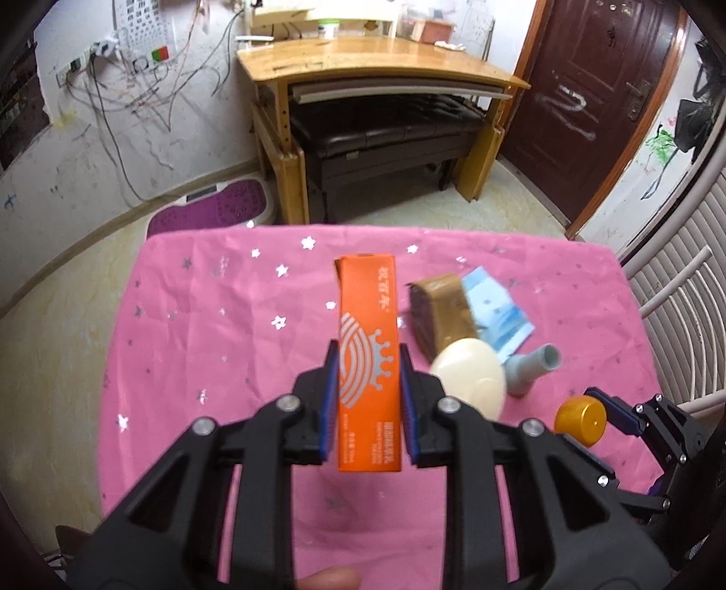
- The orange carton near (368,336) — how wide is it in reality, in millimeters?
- approximately 23 millimeters
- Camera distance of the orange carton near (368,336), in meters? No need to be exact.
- approximately 0.11 meters
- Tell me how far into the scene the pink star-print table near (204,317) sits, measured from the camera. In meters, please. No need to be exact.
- approximately 0.19 meters
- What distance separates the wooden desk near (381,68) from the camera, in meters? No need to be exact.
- approximately 0.62 meters
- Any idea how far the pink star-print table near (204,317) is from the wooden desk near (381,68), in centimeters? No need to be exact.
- approximately 79 centimeters
